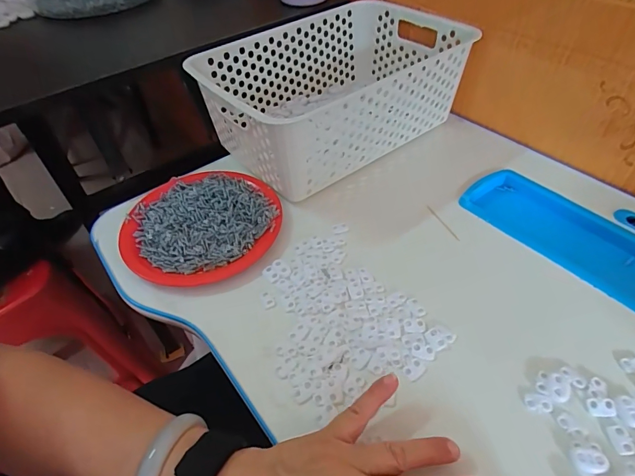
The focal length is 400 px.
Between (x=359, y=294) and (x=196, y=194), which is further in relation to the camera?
(x=196, y=194)

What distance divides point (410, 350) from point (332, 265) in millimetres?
112

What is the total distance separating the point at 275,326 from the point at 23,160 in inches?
69.48

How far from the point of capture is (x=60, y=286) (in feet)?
2.322

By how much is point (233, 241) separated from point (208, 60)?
0.770 feet

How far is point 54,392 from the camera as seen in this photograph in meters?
0.275

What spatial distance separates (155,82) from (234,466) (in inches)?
58.80

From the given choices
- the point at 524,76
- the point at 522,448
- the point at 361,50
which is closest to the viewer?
the point at 522,448

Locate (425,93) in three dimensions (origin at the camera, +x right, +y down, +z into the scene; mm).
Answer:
(125, -167, 469)

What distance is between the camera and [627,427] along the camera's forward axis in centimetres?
27.2

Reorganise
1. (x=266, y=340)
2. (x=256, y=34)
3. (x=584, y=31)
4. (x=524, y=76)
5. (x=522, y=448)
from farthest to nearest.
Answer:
(x=256, y=34) > (x=524, y=76) > (x=584, y=31) > (x=266, y=340) > (x=522, y=448)

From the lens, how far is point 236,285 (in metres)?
0.375

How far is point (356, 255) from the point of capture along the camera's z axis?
396 mm

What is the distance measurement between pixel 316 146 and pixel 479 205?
19.2cm

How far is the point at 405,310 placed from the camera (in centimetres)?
34.7

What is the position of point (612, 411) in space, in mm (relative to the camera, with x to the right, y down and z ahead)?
(206, 121, 280)

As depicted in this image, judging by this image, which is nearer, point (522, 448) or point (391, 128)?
point (522, 448)

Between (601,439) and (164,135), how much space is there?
1.725 metres

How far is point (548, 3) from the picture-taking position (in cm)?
40.7

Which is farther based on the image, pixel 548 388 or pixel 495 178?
pixel 495 178

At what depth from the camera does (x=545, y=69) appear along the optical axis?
43.9cm

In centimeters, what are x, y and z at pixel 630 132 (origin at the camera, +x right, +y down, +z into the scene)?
(31.0, -10.5, 40.5)

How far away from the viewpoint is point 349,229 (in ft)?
1.384
